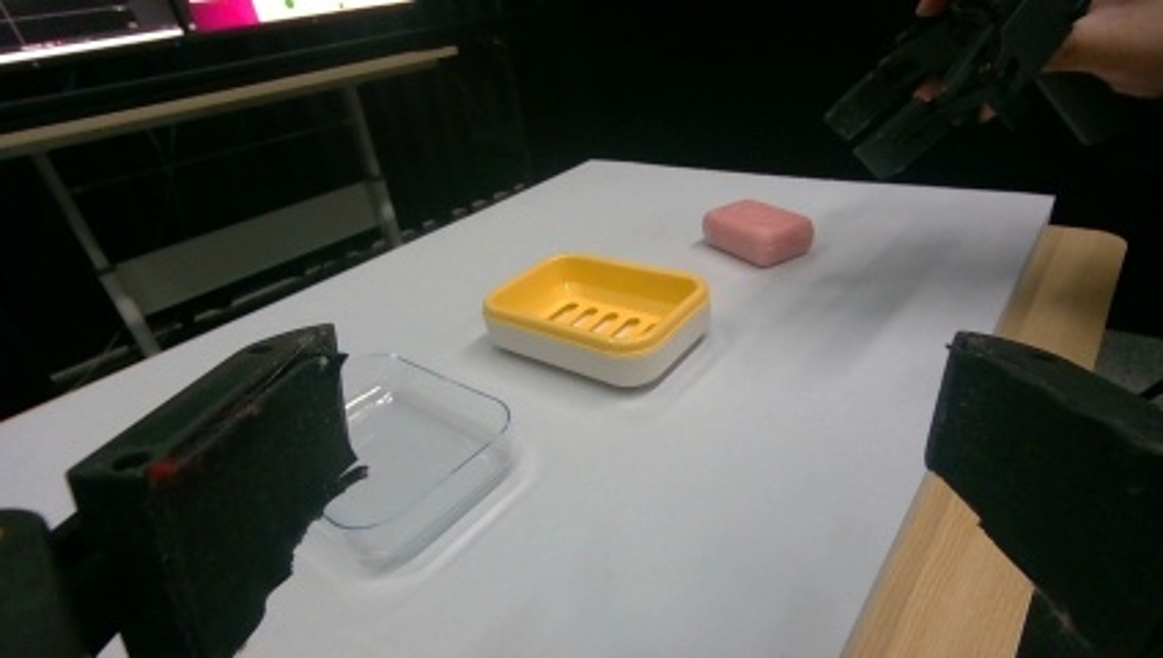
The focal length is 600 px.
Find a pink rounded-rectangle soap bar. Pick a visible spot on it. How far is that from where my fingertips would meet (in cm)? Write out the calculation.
Where the fingertips would meet: at (632, 369), depth ≈ 11.4 cm
Pink rounded-rectangle soap bar: at (763, 234), depth ≈ 44.6 cm
Forward = object depth − fingertip depth = 44.6 − 11.4 = 33.2 cm
Right of the fingertips ≈ 12.7 cm
Down from the fingertips ≈ -7.9 cm
Total distance = √(forward² + right² + down²) = √(33.2² + 12.7² + (-7.9)²) = 36.4 cm
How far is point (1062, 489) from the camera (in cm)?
6.8
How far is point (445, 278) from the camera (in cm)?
52.2
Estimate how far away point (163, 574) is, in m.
0.059
